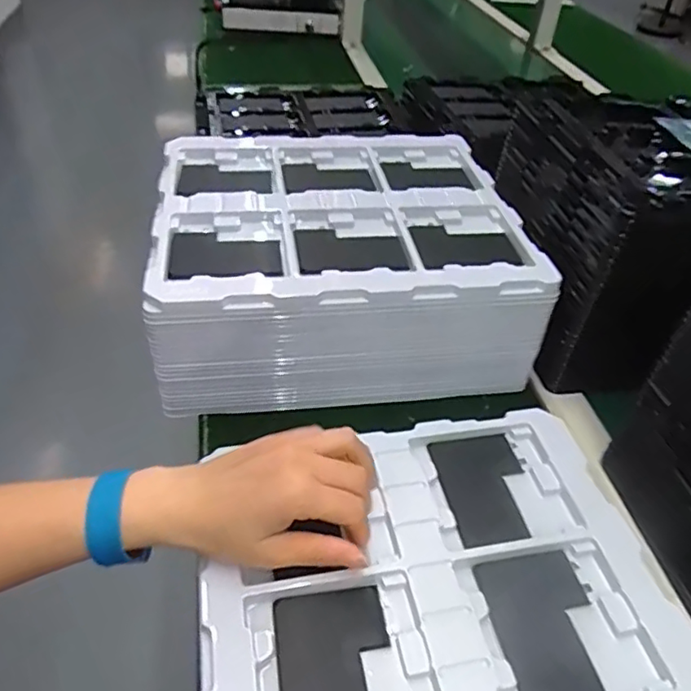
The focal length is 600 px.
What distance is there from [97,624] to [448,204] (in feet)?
2.207

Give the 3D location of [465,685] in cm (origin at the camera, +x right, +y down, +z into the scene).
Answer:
(6.5, 18.4, 32.2)

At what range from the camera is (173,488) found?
35.9 cm

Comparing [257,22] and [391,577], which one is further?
[257,22]

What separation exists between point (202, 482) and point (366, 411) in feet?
0.637

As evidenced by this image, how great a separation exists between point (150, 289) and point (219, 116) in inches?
16.38

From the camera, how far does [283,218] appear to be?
517 millimetres

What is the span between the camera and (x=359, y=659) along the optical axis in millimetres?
337

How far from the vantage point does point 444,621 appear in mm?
347

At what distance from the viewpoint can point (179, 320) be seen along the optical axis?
1.429ft

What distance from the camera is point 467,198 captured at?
560 millimetres

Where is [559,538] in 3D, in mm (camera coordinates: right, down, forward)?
(141, 127, 394)

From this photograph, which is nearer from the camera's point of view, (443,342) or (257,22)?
(443,342)

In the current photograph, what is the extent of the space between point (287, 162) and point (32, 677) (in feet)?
2.243

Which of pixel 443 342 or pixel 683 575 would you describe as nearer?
pixel 683 575

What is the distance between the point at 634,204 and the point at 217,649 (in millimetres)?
394

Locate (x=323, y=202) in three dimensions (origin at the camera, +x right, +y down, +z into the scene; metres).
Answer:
(-0.020, -0.128, 0.536)

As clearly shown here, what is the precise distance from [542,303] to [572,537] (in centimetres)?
17.9

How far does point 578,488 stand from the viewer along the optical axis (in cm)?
42.2

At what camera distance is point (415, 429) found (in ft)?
1.489

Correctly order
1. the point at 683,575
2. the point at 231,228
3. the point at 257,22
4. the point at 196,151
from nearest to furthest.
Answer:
the point at 683,575 → the point at 231,228 → the point at 196,151 → the point at 257,22

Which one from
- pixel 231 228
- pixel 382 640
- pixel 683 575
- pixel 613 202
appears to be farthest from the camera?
pixel 231 228

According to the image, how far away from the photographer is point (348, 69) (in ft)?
4.327
